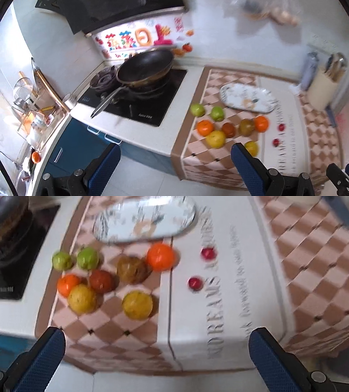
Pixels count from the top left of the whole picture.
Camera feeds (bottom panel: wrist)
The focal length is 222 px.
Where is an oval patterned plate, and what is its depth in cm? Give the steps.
Position in the image: (144, 223)
Edges: (92, 228), (197, 210)
Apparent span = sqrt((197 - 92)**2 + (228 - 210)**2) = 107 px
Actual span ~ 28.9 cm
Distance = focal length * actual span / apparent span = 222 * 28.9 / 107 = 60.0 cm
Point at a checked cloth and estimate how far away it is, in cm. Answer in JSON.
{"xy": [319, 273], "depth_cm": 38.9}
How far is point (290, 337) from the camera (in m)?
0.346
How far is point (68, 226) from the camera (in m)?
0.670
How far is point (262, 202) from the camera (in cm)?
54.5
